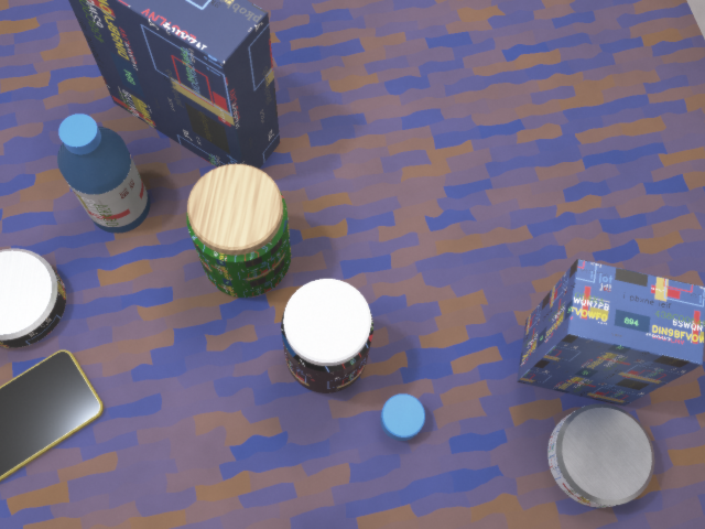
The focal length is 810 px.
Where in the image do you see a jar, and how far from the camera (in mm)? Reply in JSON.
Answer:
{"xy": [326, 335], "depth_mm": 628}

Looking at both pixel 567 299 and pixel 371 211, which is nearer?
pixel 567 299

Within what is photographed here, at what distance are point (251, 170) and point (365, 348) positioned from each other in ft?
0.57

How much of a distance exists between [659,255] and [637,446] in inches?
7.92

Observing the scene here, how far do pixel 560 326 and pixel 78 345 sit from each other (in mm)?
423

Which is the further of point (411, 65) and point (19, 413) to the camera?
point (411, 65)

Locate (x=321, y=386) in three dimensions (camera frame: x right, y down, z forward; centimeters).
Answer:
(-2.7, 10.4, 69.1)

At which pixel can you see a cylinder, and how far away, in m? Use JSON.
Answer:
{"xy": [402, 417], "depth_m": 0.697}

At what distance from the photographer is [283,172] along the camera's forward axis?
799 millimetres

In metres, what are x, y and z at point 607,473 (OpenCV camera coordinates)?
(0.214, 0.175, 0.674)

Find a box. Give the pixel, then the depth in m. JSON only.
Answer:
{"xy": [190, 72], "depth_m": 0.646}

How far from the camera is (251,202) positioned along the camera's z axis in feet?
2.15

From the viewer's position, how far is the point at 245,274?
689 millimetres

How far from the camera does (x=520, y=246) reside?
781 millimetres

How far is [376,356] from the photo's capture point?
0.74 meters

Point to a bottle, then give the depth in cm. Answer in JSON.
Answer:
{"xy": [101, 174], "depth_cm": 67.2}

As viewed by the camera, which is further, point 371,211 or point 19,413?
point 371,211

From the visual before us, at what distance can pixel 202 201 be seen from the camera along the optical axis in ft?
2.15

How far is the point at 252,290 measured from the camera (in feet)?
2.39

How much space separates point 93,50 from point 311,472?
0.42m

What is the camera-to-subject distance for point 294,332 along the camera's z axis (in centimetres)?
62.8
